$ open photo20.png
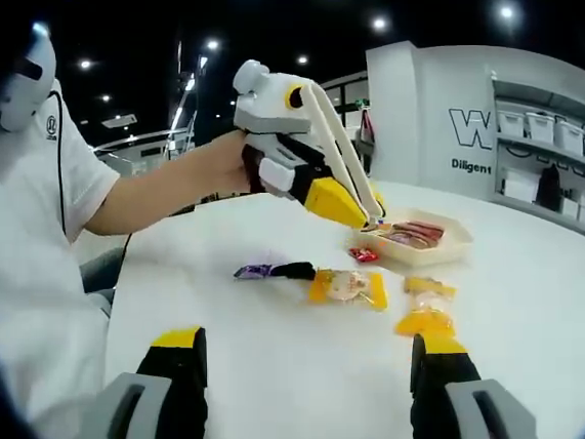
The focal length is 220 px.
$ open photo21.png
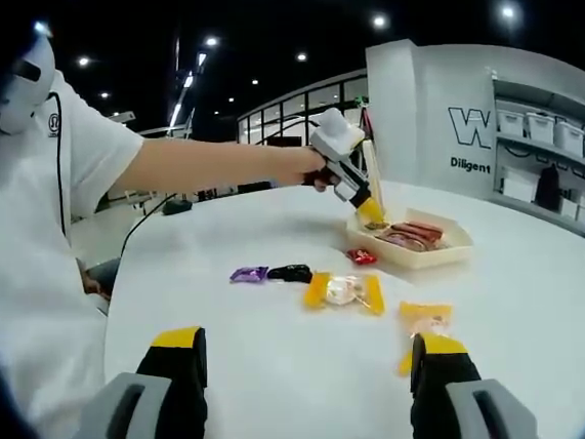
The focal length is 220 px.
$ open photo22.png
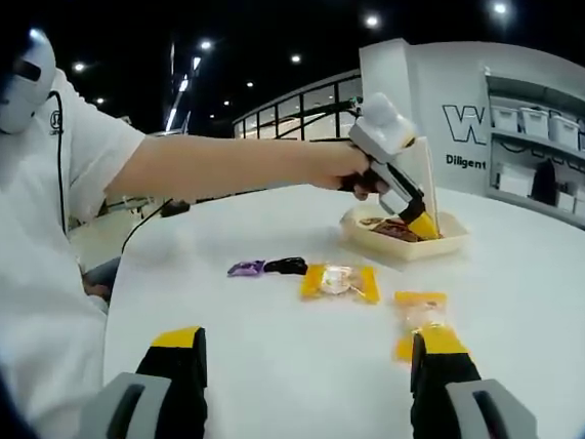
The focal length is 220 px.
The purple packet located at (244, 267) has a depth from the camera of 0.246 meters.
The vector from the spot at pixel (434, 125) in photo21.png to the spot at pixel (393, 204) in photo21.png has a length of 2.326 meters.
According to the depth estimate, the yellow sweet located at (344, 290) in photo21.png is 0.188 meters from the camera.
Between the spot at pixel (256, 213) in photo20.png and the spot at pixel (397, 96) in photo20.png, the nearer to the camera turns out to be the spot at pixel (256, 213) in photo20.png.
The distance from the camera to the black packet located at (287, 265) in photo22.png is 0.241 meters.
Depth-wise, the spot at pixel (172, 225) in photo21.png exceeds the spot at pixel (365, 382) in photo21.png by 0.351 meters.
